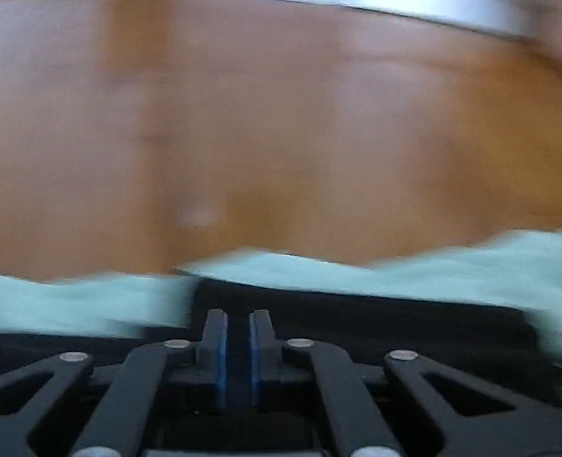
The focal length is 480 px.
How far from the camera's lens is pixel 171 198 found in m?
0.429

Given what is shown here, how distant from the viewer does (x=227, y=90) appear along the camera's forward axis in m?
0.616

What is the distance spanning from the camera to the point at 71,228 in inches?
14.81

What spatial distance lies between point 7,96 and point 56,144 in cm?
15.3

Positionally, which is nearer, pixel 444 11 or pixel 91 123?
pixel 91 123

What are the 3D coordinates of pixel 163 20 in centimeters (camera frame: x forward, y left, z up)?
(82.8, 21.7, 40.0)

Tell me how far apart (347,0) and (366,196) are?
34.48 inches

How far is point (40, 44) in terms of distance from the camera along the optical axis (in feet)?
2.199

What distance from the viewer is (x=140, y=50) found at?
2.268ft

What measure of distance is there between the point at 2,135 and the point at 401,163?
465mm

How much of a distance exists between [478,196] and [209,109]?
344mm

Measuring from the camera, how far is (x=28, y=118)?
49.4 centimetres

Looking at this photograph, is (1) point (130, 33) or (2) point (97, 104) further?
(1) point (130, 33)

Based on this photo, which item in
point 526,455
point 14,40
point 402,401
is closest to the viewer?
point 526,455

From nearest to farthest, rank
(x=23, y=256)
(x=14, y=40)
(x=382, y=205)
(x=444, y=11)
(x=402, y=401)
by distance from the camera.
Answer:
(x=402, y=401)
(x=23, y=256)
(x=382, y=205)
(x=14, y=40)
(x=444, y=11)

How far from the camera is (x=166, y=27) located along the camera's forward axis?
0.792m

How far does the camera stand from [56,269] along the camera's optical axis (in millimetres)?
340

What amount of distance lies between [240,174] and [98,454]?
42.7 centimetres

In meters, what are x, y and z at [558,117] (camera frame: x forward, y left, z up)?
(0.857, -0.587, 0.233)

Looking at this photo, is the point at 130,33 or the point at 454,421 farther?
the point at 130,33

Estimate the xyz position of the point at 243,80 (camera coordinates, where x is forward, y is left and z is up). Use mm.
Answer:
(651, 51, 210)

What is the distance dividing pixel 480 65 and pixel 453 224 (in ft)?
2.266

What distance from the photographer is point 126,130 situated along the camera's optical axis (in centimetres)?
50.3
